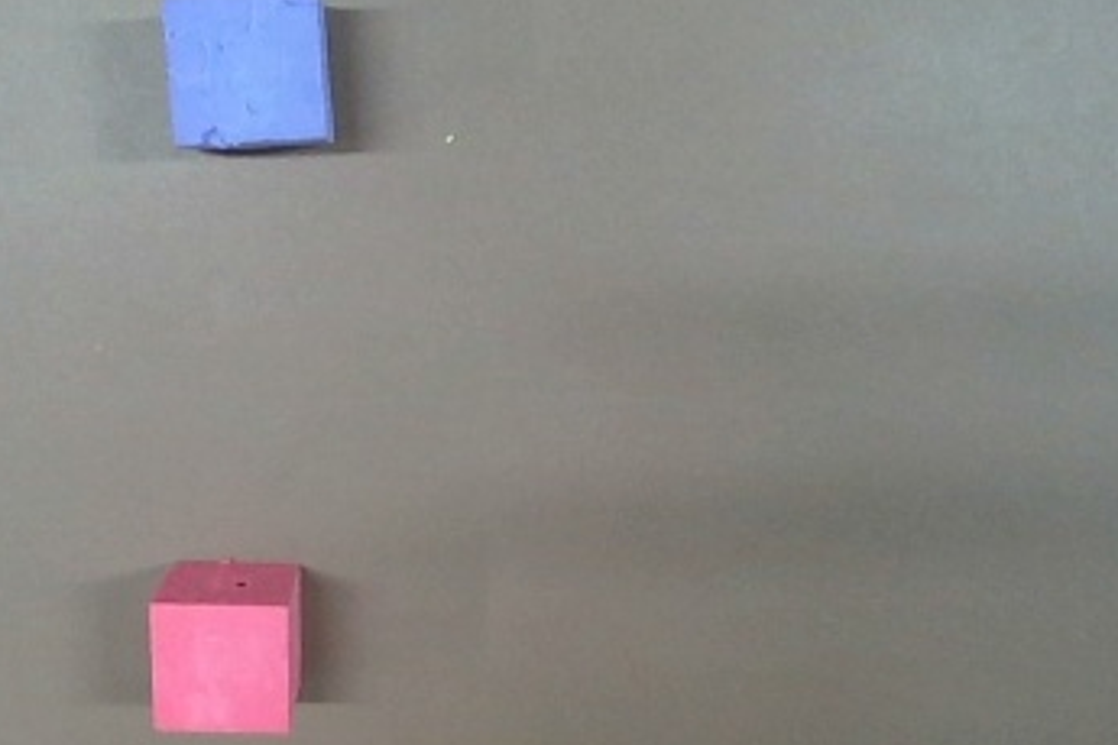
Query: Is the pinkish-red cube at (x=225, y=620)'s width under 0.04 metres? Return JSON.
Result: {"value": false}
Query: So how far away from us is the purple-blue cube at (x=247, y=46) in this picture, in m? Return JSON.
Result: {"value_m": 0.491}
